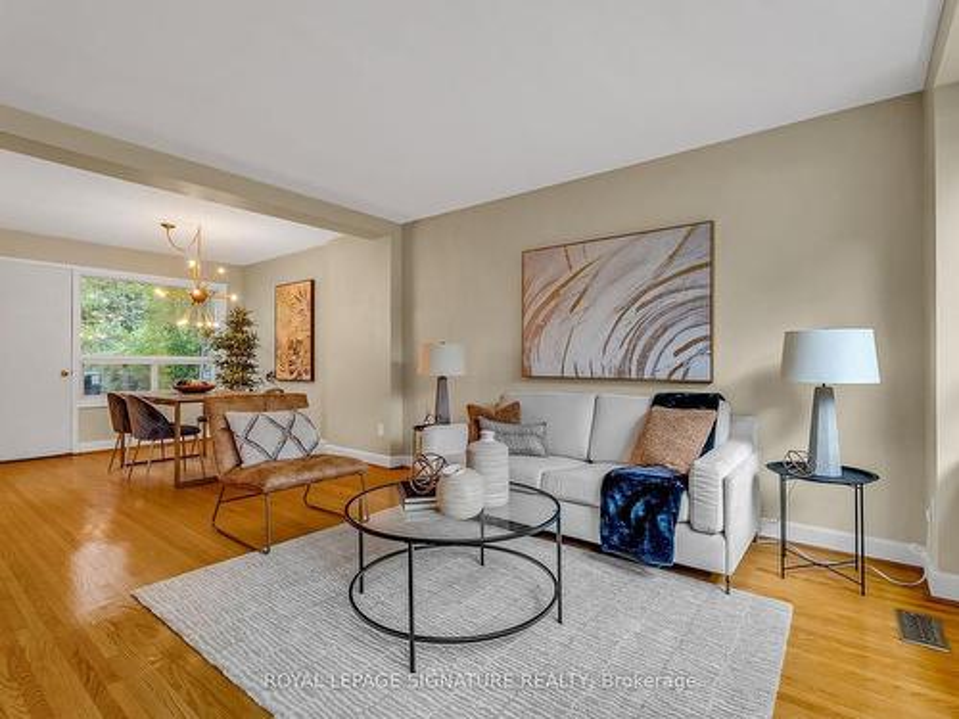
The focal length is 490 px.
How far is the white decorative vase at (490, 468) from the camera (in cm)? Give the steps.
Endpoints: (487, 429), (489, 509)
Real size ≈ 36.3 cm
Apparent size = sqrt((489 - 487)^2 + (509 - 429)^2) = 80 px
Distance from the camera = focal length * real size / apparent size = 490 * 36.3 / 80 = 222.3 cm
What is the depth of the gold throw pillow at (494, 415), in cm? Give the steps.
Endpoints: (468, 420), (520, 420)
Real size ≈ 36.7 cm
Apparent size = 520 - 468 = 52 px
Distance from the camera = focal length * real size / apparent size = 490 * 36.7 / 52 = 345.8 cm
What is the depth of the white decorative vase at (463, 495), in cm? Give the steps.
Endpoints: (458, 464), (458, 520)
Real size ≈ 23.2 cm
Apparent size = 520 - 464 = 56 px
Distance from the camera = focal length * real size / apparent size = 490 * 23.2 / 56 = 203.0 cm
